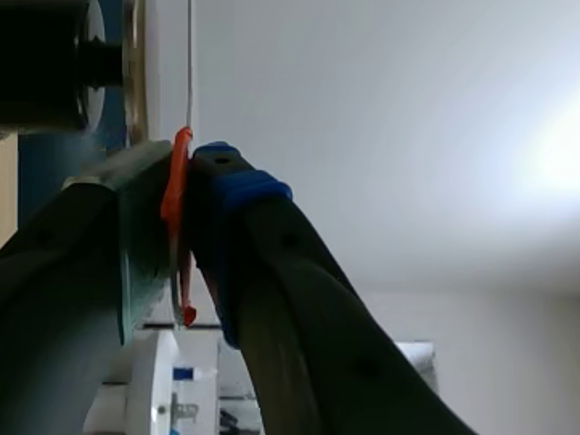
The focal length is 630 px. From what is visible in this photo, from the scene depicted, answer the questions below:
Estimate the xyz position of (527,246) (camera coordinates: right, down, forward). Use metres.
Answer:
(0.794, 0.092, 2.186)

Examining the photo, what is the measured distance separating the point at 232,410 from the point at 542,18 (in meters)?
1.923

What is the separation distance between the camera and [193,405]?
239.7 centimetres

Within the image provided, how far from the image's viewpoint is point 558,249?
2.214m

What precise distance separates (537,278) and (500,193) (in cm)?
73.3

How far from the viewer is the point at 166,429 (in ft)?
7.517

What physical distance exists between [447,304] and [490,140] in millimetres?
1127

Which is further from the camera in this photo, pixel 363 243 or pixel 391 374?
pixel 363 243

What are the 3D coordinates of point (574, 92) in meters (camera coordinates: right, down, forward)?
(0.637, -0.283, 1.430)

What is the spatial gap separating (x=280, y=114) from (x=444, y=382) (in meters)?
1.448

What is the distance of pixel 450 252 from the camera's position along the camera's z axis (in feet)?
7.313

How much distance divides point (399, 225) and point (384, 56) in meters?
0.825

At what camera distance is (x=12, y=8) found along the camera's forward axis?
136 millimetres

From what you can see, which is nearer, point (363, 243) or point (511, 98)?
point (511, 98)

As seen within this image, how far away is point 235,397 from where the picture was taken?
2.603 metres

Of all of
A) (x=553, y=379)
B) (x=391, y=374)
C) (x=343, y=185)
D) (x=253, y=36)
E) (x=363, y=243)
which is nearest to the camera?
(x=391, y=374)

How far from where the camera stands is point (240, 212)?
0.101 metres

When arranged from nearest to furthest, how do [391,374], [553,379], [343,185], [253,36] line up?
[391,374], [253,36], [343,185], [553,379]

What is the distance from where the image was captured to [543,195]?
1867 millimetres

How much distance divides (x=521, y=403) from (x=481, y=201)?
0.984 metres

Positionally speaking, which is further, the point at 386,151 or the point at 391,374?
the point at 386,151

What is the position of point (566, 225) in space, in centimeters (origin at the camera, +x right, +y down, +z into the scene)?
(86.5, 2.1, 204.5)

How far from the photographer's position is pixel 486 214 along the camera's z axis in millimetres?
1973
